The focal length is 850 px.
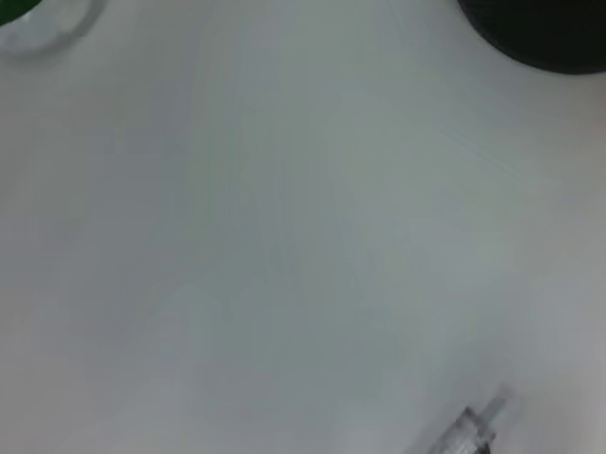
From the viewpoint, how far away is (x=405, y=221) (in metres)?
0.26

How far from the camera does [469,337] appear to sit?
0.25 m

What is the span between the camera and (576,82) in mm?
254

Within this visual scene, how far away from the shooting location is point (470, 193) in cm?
25.4

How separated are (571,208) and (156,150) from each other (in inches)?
5.08

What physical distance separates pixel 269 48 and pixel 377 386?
0.363ft

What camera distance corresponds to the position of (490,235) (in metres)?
0.25

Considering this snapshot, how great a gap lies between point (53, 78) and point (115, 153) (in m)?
0.03

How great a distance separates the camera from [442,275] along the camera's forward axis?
0.825 ft

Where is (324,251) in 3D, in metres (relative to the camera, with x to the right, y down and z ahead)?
(0.007, 0.007, 0.259)

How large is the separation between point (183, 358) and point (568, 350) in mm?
113

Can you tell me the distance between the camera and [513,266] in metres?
0.25

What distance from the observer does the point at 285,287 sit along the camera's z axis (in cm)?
25.9

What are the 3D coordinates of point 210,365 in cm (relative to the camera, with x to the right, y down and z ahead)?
(-2.7, 4.1, 25.9)

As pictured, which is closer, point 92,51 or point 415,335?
point 415,335

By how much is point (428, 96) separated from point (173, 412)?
0.400ft

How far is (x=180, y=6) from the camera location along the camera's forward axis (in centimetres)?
28.1

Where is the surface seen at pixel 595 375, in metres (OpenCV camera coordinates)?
(0.082, 0.042, 0.240)

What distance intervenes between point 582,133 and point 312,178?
0.270 feet
